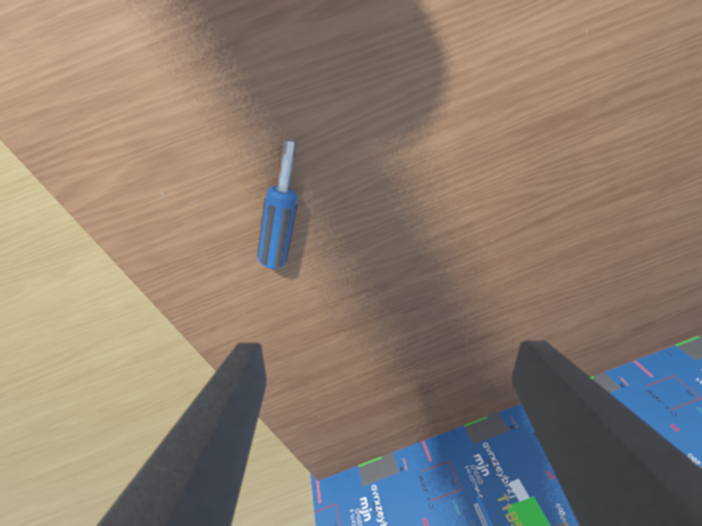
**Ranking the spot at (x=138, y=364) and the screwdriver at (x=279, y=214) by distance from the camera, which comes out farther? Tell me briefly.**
Farther: the spot at (x=138, y=364)

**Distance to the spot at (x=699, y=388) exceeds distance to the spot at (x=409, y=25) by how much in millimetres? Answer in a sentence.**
It's 268 mm farther away.

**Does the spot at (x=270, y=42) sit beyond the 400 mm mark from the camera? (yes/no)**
No

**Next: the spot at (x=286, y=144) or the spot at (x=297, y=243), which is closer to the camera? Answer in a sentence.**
The spot at (x=286, y=144) is the nearer one.

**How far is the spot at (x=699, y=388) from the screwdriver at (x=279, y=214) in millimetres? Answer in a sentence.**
It's about 657 mm.

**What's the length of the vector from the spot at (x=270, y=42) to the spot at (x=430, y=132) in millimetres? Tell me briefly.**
About 132 mm, straight-line.

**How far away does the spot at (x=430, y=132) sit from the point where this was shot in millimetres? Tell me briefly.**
Estimated at 266 mm.

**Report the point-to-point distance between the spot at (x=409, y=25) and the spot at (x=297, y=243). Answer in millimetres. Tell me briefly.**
About 182 mm apart.

